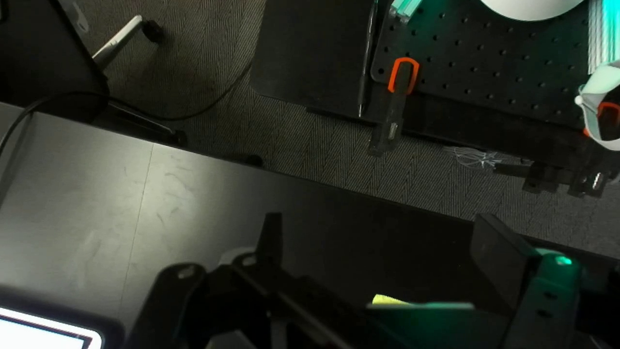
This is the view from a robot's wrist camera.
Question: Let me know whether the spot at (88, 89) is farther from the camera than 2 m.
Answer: no

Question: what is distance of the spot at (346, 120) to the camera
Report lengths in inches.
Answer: 53.7 in

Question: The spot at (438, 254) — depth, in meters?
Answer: 0.542 m

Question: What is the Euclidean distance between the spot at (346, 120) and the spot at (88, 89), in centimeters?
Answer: 83.6 cm

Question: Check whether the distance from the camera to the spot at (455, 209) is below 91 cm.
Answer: no

